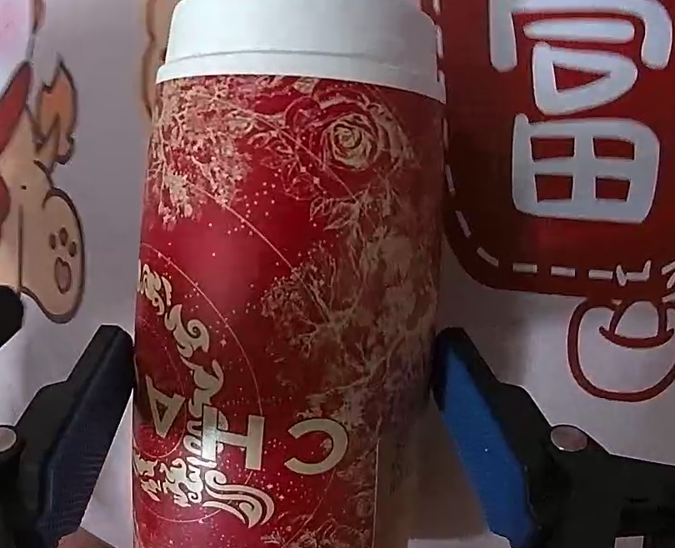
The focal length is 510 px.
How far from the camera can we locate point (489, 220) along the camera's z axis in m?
0.144

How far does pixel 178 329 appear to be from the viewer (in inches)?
3.73

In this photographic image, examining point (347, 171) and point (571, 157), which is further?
point (571, 157)

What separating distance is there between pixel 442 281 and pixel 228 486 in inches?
3.47

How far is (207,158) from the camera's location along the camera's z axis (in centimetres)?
9.0

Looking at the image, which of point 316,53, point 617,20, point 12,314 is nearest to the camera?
point 316,53

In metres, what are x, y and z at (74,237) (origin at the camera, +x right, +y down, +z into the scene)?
(-0.119, -0.014, 0.211)

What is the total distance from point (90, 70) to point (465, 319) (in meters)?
0.179

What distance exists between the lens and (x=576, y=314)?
13.9 centimetres

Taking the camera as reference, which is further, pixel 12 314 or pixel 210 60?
pixel 12 314

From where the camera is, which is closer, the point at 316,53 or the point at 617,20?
the point at 316,53

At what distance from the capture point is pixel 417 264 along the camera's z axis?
4.11 inches

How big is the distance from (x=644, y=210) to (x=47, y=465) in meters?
0.153

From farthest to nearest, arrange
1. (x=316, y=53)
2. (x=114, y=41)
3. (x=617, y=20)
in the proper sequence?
(x=114, y=41), (x=617, y=20), (x=316, y=53)

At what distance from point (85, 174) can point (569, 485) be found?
21.0cm

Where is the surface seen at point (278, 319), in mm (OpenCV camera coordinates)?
(-10, 8, 91)

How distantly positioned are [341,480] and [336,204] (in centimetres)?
5.5

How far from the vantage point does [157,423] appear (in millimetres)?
100

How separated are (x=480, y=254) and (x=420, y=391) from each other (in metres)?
0.052

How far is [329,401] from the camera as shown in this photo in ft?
0.312

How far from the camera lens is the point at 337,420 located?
96 mm

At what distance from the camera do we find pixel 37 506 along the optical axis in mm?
64

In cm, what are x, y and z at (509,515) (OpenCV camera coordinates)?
(3.0, 4.2, 7.9)
